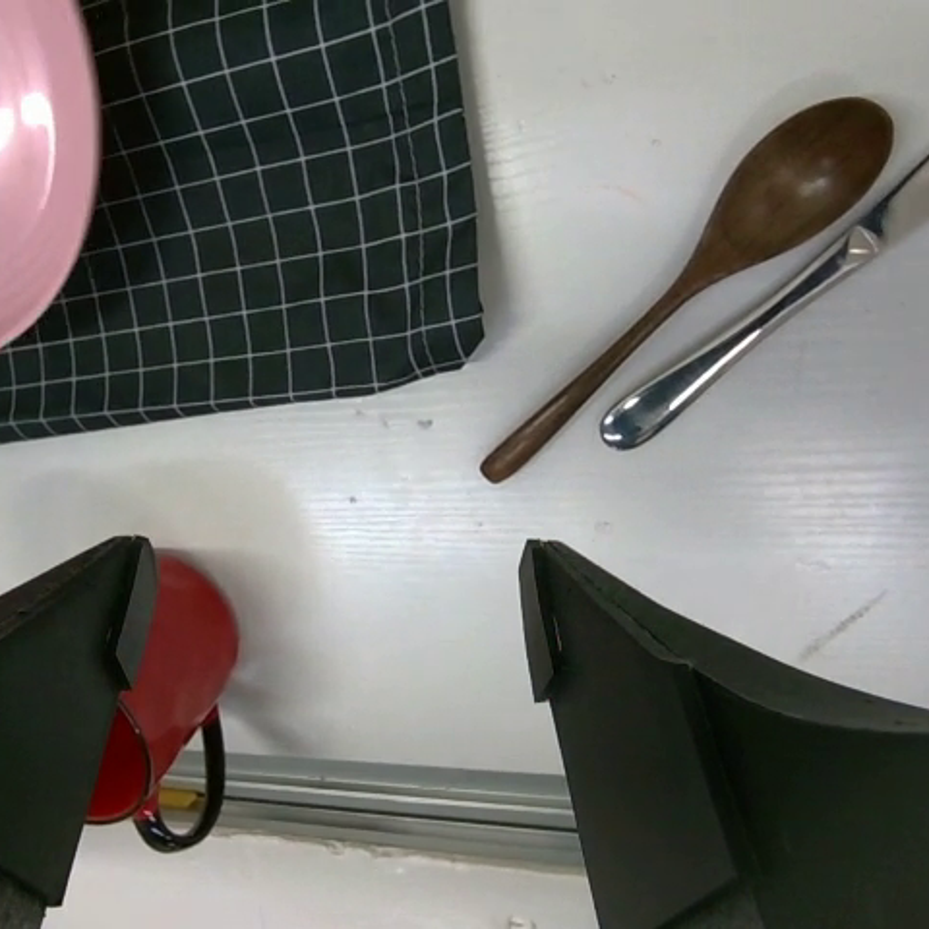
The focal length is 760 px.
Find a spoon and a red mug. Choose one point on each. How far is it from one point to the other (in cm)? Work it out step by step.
Spoon: pixel (821, 159), depth ≈ 20.7 cm
Red mug: pixel (188, 657), depth ≈ 31.8 cm
Offset in the image plane ≈ 25.9 cm
Depth offset = 31.8 - 20.7 = 11.1 cm
Distance = √(offset in the image plane² + depth offset²) = √(25.9² + 11.1²) = 28.2 cm
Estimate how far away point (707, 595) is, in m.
0.281
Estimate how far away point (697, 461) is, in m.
0.266
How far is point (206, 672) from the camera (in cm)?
32.9
